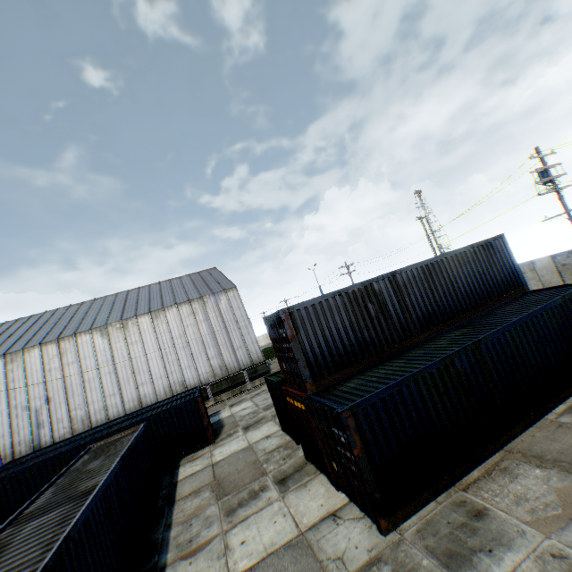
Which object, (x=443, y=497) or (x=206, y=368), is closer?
(x=443, y=497)

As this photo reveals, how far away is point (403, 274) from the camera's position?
1181 centimetres

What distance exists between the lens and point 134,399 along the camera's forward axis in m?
28.0

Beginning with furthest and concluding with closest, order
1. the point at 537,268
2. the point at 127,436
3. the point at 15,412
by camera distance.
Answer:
the point at 15,412
the point at 537,268
the point at 127,436

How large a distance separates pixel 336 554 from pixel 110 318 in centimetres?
3269

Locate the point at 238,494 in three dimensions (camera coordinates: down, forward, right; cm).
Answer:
(791, 1084, -181)

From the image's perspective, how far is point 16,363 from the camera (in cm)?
2722

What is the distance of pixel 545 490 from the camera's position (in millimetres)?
6508

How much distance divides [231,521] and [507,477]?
8196mm

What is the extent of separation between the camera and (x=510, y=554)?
5.44 meters

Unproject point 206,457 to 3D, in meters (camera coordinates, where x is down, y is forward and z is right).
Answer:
(9.38, 15.68, -4.39)

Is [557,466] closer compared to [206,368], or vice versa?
[557,466]

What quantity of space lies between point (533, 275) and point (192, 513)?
2583cm

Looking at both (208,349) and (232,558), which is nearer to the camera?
(232,558)

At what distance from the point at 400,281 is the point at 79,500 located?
12501 mm

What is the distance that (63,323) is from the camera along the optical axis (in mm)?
33062

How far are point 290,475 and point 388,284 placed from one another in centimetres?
827

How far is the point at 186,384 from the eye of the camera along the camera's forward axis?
96.9ft

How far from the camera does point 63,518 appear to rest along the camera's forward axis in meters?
7.00

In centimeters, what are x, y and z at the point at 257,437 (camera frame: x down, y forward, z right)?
(838, 1583, -156)

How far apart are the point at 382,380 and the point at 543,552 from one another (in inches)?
172

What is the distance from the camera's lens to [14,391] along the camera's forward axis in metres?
26.3

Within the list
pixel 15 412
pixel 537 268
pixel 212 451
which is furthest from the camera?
pixel 15 412
